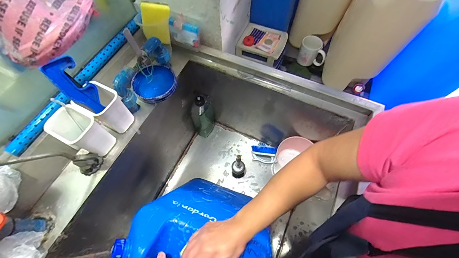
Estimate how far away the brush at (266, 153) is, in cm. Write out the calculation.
Opposite edges: (251, 151), (276, 151)
Actual size across the view ≈ 10.9 cm
Apparent size = 276 - 251 = 25 px
Focal length ≈ 200 px
Distance = focal length × actual size / apparent size = 200 × 10.9 / 25 = 87.2 cm
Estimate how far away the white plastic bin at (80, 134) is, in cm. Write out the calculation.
Opposite edges: (53, 114), (111, 149)
Actual size across the view ≈ 15.5 cm
Apparent size = √((111 - 53)² + (149 - 114)²) = 68 px
Distance = focal length × actual size / apparent size = 200 × 15.5 / 68 = 45.6 cm
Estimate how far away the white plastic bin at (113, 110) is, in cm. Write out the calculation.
Opposite edges: (89, 81), (125, 132)
Actual size across the view ≈ 15.0 cm
Apparent size = √((125 - 89)² + (132 - 81)²) = 62 px
Distance = focal length × actual size / apparent size = 200 × 15.0 / 62 = 48.4 cm
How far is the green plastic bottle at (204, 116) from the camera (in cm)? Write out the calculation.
Opposite edges: (197, 95), (208, 135)
Actual size across the view ≈ 17.3 cm
Apparent size = √((208 - 197)² + (135 - 95)²) = 41 px
Distance = focal length × actual size / apparent size = 200 × 17.3 / 41 = 84.4 cm
